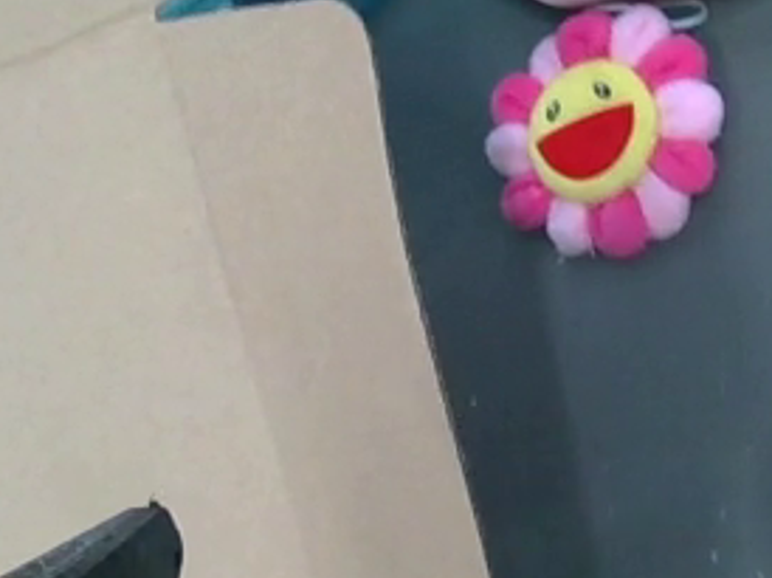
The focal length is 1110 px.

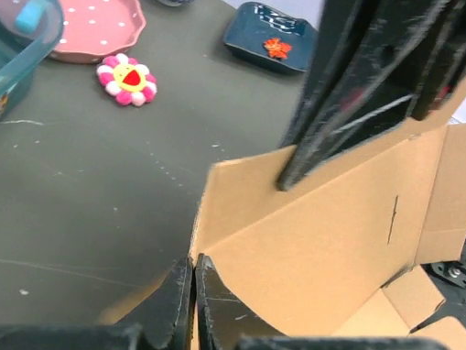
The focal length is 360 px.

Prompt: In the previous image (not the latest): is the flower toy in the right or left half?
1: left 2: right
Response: 2

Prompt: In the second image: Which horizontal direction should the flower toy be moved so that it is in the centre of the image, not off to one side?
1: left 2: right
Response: 2

